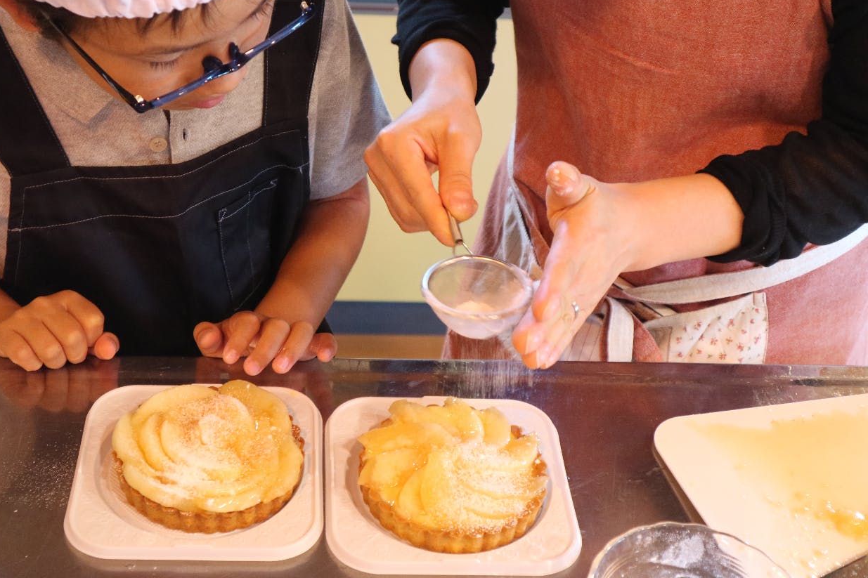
Question: open gripper how much for the apple tart near (209, 457), in cm? Digits only.
Answer: 10.8

Question: Whats the length of the white foam tray near (157, 541)
Report lengths in cm. Digits only.
Answer: 14.1

